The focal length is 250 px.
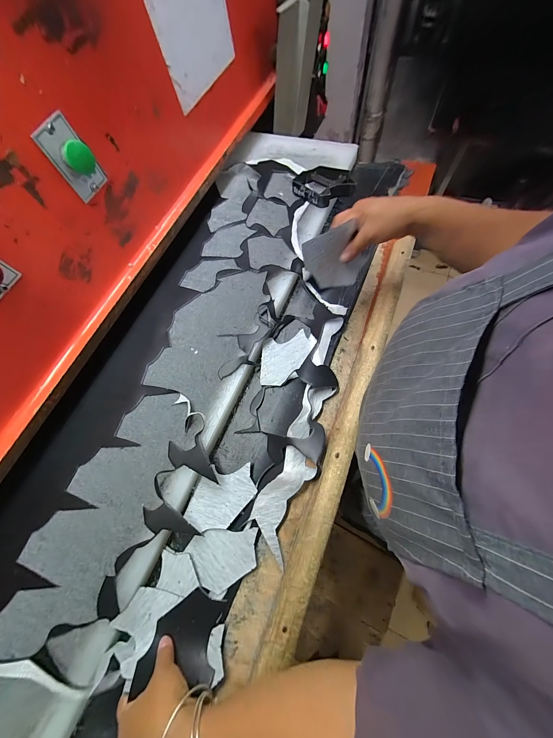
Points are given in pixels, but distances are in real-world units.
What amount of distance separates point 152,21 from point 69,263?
0.412 m

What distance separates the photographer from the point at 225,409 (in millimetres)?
465

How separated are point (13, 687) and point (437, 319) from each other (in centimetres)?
70.3

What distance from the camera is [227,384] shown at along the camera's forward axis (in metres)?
0.480

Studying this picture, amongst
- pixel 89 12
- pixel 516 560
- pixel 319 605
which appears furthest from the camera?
pixel 319 605

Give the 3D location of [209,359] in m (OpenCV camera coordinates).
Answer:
(-0.134, -0.020, 0.505)

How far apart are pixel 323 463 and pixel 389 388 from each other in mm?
211

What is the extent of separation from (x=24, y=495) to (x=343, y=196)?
91.3 cm

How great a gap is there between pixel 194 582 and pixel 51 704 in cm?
21.5

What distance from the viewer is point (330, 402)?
46.5 cm

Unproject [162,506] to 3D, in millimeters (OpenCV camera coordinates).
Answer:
(-187, 225, 411)

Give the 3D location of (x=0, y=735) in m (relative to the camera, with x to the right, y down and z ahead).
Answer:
(-0.363, 0.482, 0.330)

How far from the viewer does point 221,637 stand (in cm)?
34.9

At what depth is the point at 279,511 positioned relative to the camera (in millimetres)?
399

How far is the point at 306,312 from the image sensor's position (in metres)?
0.561

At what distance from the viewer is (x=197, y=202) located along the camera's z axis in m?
0.595

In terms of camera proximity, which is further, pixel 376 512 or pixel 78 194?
pixel 78 194

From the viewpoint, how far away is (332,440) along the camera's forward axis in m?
0.412

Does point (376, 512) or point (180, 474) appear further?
point (180, 474)

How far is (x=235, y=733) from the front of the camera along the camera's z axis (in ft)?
0.768

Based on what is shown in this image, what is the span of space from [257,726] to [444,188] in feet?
6.826

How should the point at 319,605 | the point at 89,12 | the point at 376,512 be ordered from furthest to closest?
the point at 319,605 > the point at 89,12 > the point at 376,512

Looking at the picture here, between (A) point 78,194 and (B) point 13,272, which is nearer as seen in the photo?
(B) point 13,272
